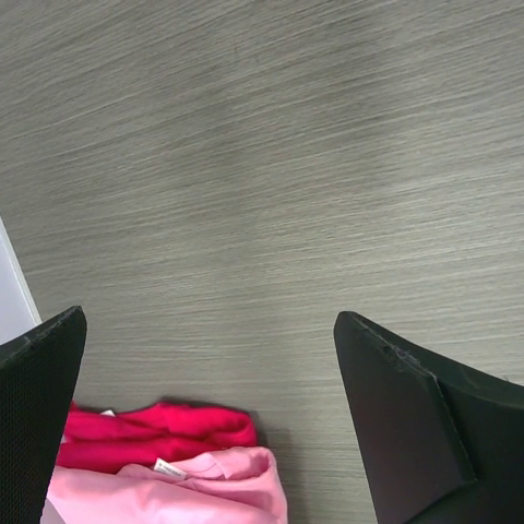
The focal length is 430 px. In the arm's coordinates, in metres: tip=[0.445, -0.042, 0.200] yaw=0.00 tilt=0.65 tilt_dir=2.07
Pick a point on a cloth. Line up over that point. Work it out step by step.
Cloth: at (230, 486)
Where the gripper would land: (301, 216)
Gap right in the picture ≈ -0.040 m
Gap up in the picture ≈ -0.231 m
Picture right, in the arm's axes = (cos(yaw), sin(yaw)) = (cos(0.00), sin(0.00)) = (1.000, 0.000)
Picture up, in the arm's axes = (-sin(yaw), cos(yaw)) = (0.000, 1.000)
Move = gap right * picture right + gap up * picture up = -0.040 * (1.000, 0.000) + (-0.231) * (0.000, 1.000) = (-0.040, -0.231) m
Target = tip + move = (0.445, -0.042) + (-0.040, -0.231) = (0.405, -0.273) m
Distance to move = sqrt((-0.040)^2 + (-0.231)^2) = 0.234 m
Already lined up (within 0.02 m)? 0.234 >= 0.02, so no
